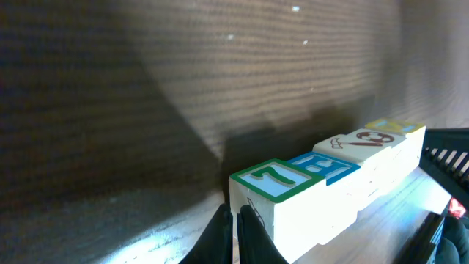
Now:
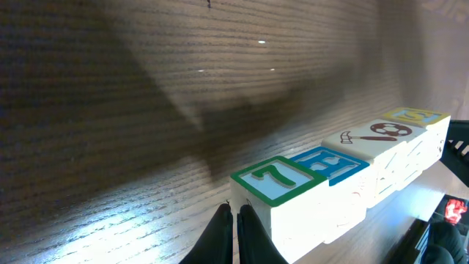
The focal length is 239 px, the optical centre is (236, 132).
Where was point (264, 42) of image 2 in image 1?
[297, 9]
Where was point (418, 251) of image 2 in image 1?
[433, 244]
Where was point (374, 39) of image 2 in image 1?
[405, 17]
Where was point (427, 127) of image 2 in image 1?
moved
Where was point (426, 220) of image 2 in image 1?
[440, 213]
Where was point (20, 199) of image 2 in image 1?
[22, 181]
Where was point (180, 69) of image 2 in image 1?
[207, 33]
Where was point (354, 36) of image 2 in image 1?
[386, 11]
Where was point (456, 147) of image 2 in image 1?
moved
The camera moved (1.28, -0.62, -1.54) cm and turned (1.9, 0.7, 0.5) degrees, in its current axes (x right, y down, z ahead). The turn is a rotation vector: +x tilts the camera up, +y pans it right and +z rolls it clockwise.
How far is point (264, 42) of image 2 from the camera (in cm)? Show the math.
In image 1: (297, 9)
Lens distortion: small
With the camera's turn undone = (297, 9) rotated by (-1.9, -0.7, -0.5) degrees = (292, 19)
Shift in x = 292 - 264 = 28 px
Pixels from centre = 292 - 236 = 56 px
Depth = (focal length * move right - pixels from centre * move ahead) / shift = (239 * 1.28 - 56 * (-1.54)) / 28 = (305.92 - (-86.24)) / 28 = 392.16 / 28 = 14.0 cm
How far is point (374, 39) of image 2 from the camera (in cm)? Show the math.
In image 1: (405, 17)
Lens distortion: small
With the camera's turn undone = (405, 17) rotated by (-1.9, -0.7, -0.5) degrees = (397, 26)
Shift in x = 397 - 374 = 23 px
Pixels from centre = 397 - 236 = 161 px
Depth = (focal length * move right - pixels from centre * move ahead) / shift = (239 * 1.28 - 161 * (-1.54)) / 23 = (305.92 - (-247.94)) / 23 = 553.86 / 23 = 24.1 cm
